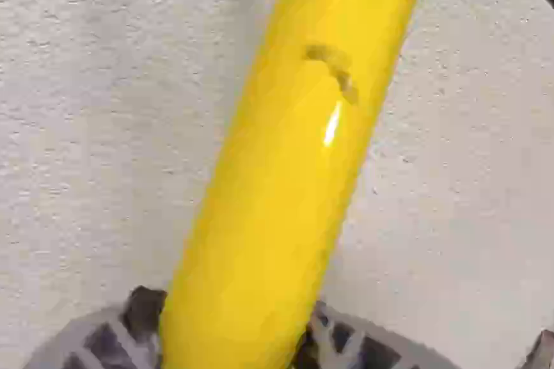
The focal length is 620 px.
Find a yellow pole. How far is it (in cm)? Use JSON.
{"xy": [261, 240], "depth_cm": 10.4}
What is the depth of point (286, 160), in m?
0.105
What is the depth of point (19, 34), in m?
0.262
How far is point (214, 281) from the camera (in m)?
0.104
